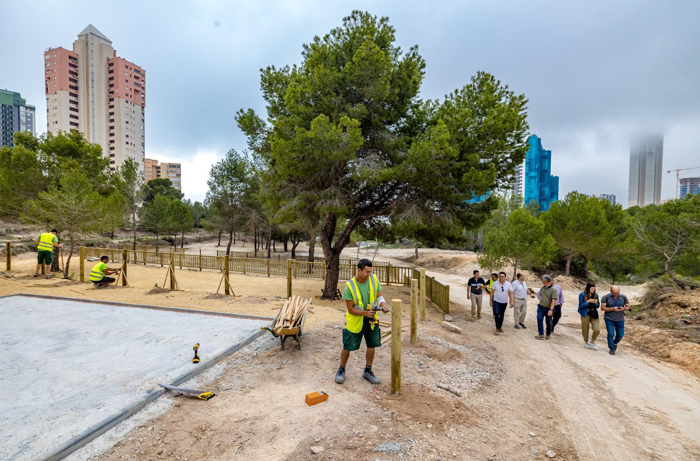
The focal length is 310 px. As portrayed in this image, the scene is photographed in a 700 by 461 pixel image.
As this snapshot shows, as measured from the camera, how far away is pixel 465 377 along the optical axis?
5180 mm

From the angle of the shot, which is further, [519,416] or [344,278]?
[344,278]

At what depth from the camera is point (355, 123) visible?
377 inches

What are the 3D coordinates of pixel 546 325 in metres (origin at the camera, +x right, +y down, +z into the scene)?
(5.75, 2.78, 9.16)

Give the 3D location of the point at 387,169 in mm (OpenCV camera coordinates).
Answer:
(1196, -1918, 9836)

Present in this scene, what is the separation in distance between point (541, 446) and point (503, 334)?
17.8 feet

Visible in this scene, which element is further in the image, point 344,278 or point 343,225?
point 343,225

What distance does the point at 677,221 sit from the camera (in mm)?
16047

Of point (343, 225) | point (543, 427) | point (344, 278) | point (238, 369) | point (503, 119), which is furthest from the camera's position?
point (343, 225)

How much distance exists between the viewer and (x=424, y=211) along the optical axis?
426 inches

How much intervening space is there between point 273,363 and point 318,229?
19.9 metres

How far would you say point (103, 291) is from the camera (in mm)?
10836

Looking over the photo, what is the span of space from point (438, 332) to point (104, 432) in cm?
615

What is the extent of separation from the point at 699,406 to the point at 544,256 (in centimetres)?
1403

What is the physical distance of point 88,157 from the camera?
72.9 feet

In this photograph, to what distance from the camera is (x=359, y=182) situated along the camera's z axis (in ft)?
35.1

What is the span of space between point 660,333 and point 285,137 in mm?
12692

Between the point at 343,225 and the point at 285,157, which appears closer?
the point at 285,157

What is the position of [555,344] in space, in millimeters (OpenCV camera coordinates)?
(5273, 2917, 8008)

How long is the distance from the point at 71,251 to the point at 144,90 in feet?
278

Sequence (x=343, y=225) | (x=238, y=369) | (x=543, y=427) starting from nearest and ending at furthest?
1. (x=543, y=427)
2. (x=238, y=369)
3. (x=343, y=225)

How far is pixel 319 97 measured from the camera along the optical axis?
11.1 m

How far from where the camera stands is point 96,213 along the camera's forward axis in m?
15.9
